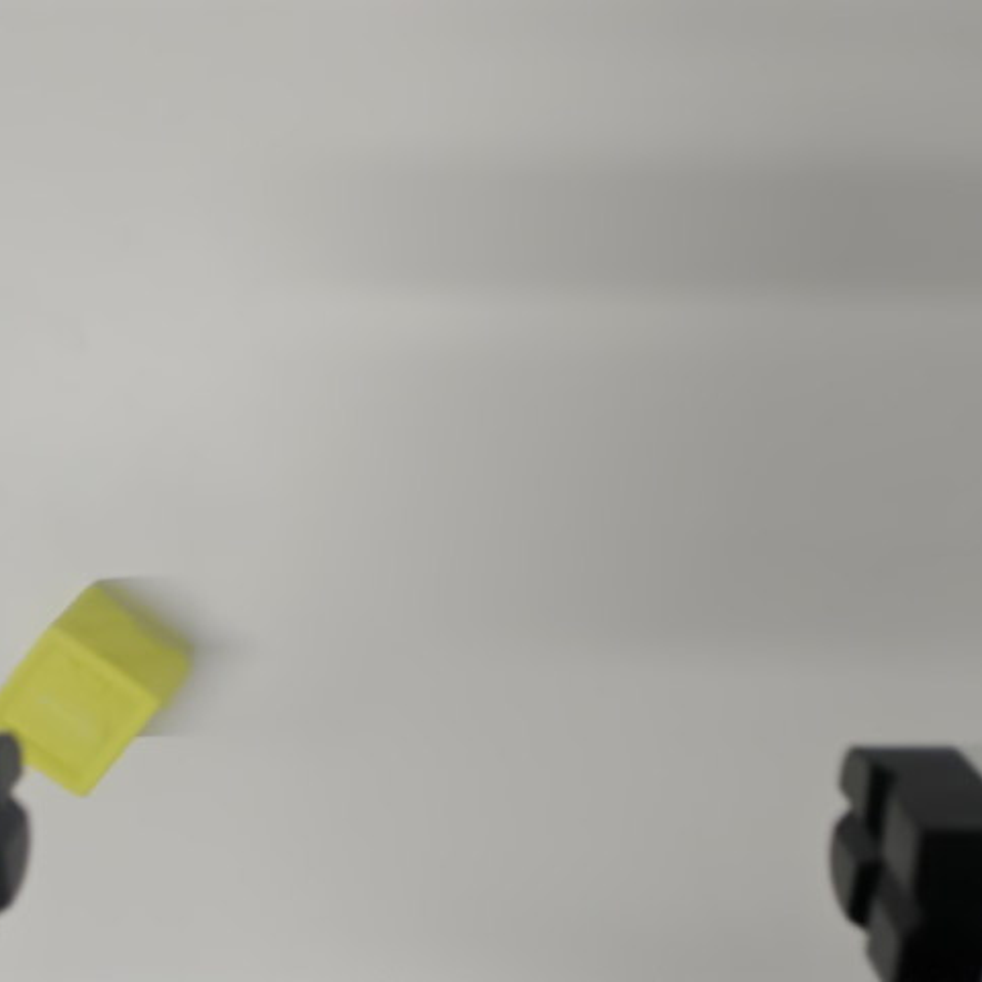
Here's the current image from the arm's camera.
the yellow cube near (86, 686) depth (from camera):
41.6 cm
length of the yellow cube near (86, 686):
8.3 cm
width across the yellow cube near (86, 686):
5.5 cm
